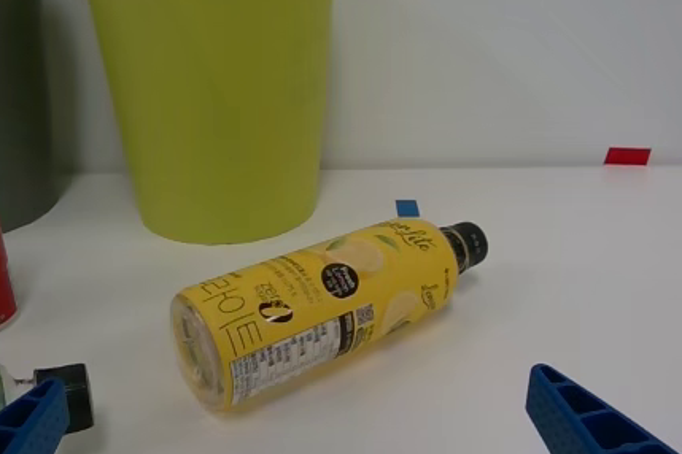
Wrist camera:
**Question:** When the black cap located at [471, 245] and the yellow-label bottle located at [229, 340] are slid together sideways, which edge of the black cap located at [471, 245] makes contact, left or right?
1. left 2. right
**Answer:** 1

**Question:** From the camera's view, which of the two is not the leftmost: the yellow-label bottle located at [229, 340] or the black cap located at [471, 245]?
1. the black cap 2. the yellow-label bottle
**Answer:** 1

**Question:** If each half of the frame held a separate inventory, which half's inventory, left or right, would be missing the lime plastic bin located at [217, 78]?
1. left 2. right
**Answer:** 2

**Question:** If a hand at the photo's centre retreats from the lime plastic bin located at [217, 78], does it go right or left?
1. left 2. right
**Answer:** 2

